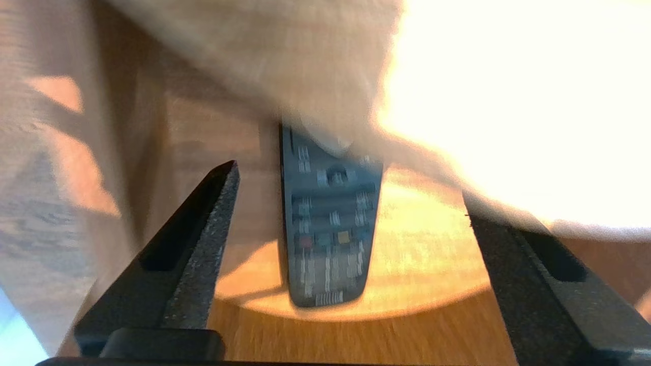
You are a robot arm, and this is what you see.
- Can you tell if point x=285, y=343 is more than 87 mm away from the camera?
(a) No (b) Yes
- b
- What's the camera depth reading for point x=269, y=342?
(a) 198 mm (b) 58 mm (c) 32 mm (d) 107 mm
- a
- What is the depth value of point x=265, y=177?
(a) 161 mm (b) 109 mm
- a
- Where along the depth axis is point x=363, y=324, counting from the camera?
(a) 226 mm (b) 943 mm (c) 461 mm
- a
